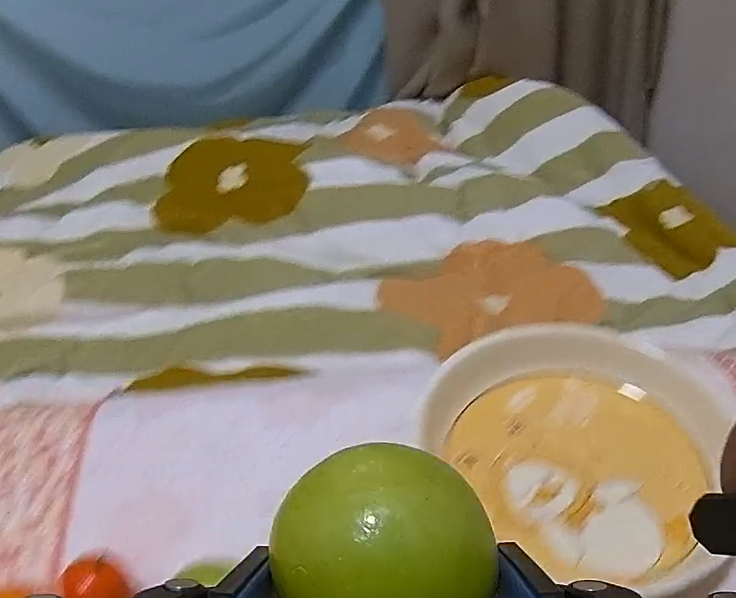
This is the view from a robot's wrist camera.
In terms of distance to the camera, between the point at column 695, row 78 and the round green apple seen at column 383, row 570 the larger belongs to the point at column 695, row 78.
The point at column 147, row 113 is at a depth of 1.455 metres.
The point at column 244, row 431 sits 0.390 metres from the camera.
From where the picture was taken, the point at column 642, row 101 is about 1.397 metres away.
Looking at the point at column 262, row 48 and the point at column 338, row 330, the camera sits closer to the point at column 338, row 330.
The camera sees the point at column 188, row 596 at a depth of 0.101 metres.
